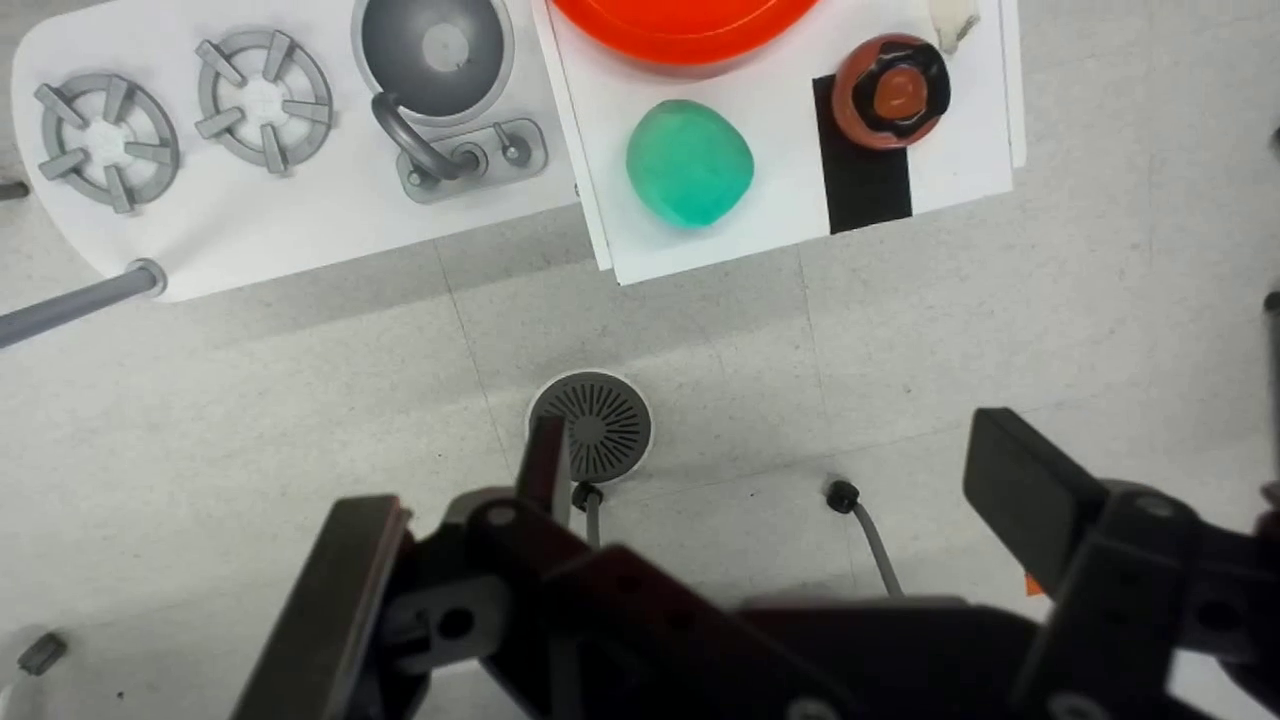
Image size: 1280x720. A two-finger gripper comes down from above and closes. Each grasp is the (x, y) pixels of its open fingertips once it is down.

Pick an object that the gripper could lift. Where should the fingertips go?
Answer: [[633, 217], [739, 104]]

